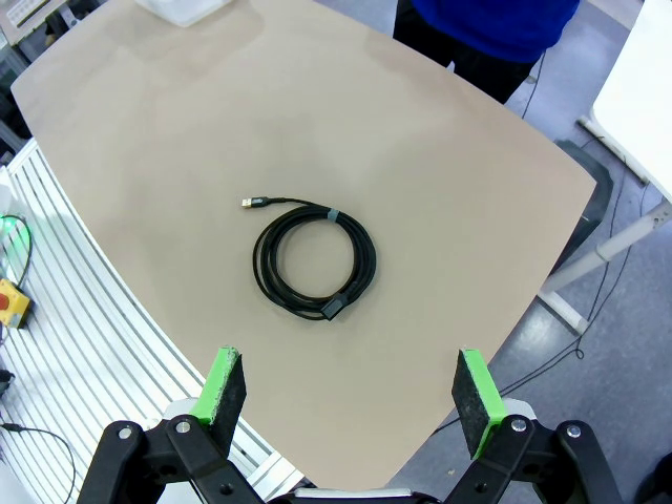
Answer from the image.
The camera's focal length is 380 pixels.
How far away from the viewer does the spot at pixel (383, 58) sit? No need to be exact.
58 cm
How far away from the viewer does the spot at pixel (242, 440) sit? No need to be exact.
54 cm
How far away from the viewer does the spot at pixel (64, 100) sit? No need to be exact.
60 cm
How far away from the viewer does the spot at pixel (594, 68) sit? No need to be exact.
173 cm
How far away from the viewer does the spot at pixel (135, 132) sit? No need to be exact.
55 cm
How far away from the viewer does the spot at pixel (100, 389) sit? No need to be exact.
57 cm
